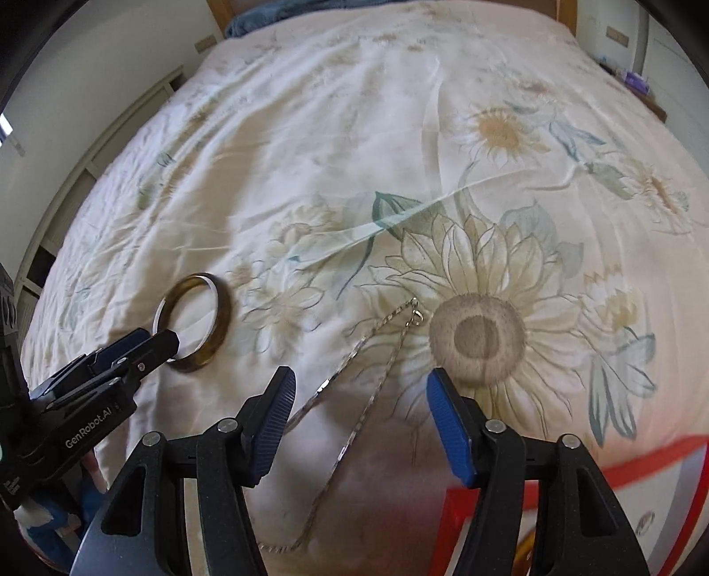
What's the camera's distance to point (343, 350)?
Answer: 13.4 cm
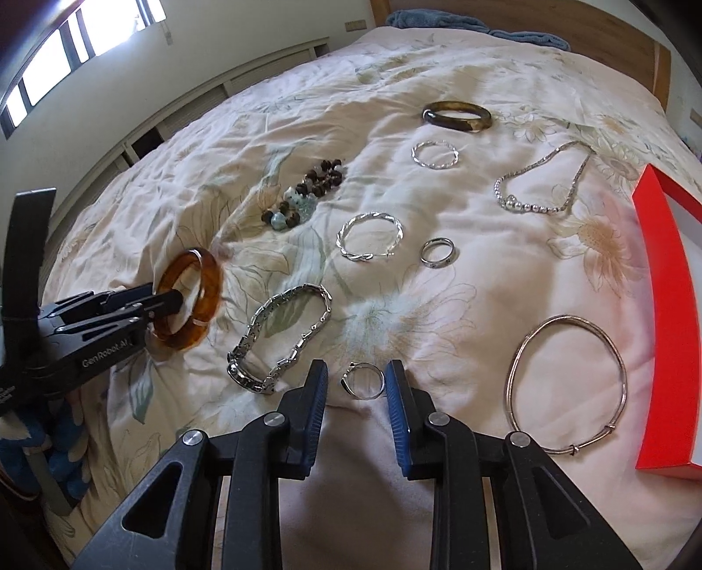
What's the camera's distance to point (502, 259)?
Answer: 12.8 cm
